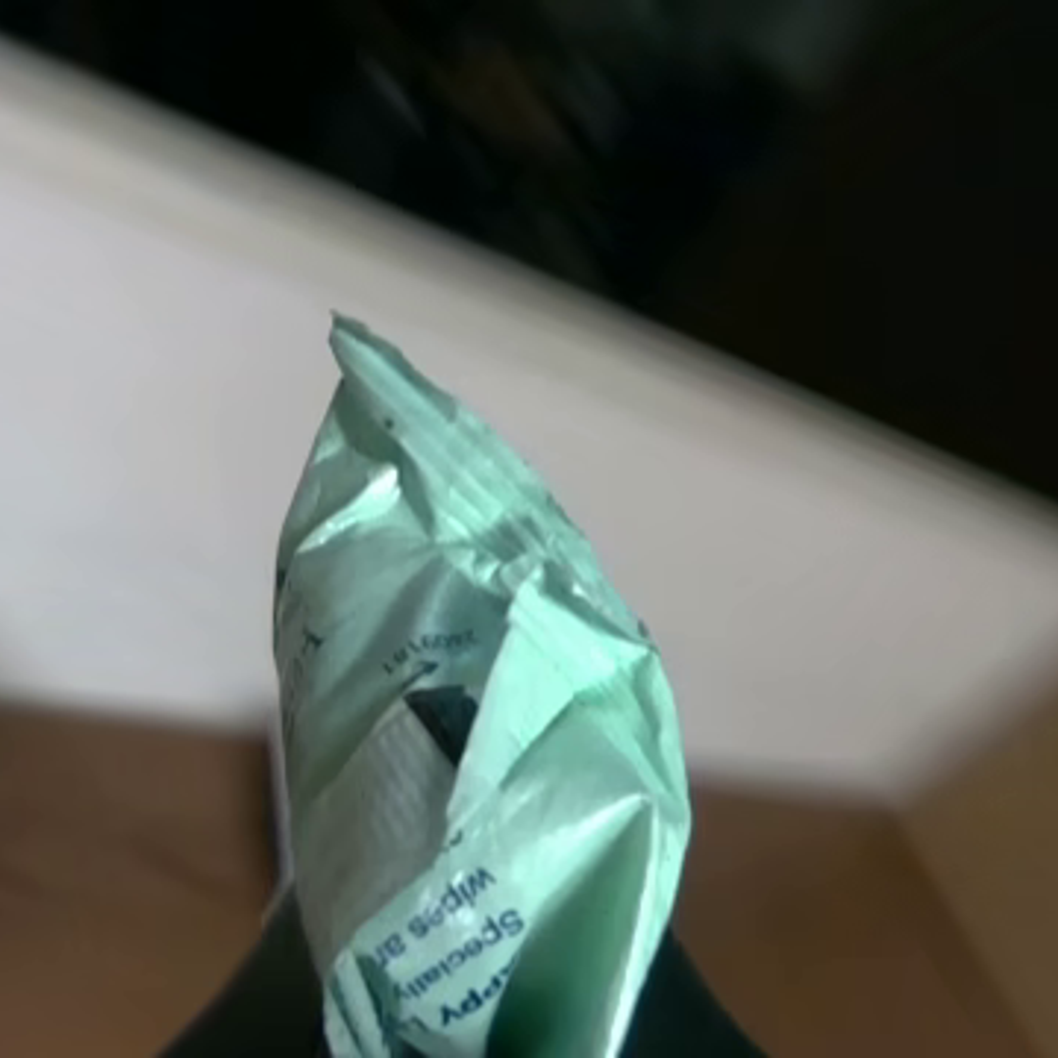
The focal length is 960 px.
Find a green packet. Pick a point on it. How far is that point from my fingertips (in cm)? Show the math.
Where the fingertips would meet: at (447, 869), depth ≈ 9.5 cm
Green packet: at (480, 724), depth ≈ 6.5 cm
Forward = object depth − fingertip depth = 6.5 − 9.5 = -3.0 cm
Right of the fingertips ≈ 0.3 cm
Down from the fingertips ≈ -2.1 cm
Straight-line distance = √(forward² + right² + down²) = √((-3.0)² + 0.3² + (-2.1)²) = 3.7 cm
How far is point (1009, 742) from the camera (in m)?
1.028
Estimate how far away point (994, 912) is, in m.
1.013
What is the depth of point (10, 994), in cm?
50.4
